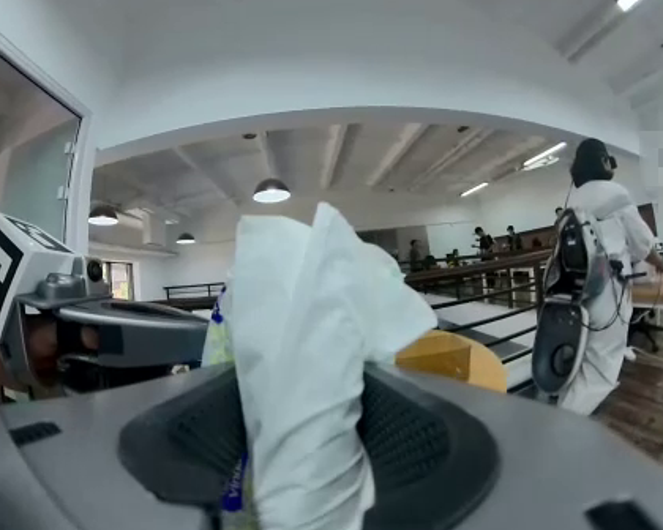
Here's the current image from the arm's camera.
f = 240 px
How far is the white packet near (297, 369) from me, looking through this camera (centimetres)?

7.7

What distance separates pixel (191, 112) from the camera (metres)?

1.160

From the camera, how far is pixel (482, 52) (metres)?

1.452

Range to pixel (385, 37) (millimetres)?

1327

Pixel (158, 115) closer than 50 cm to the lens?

no

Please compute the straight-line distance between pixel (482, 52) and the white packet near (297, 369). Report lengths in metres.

2.676

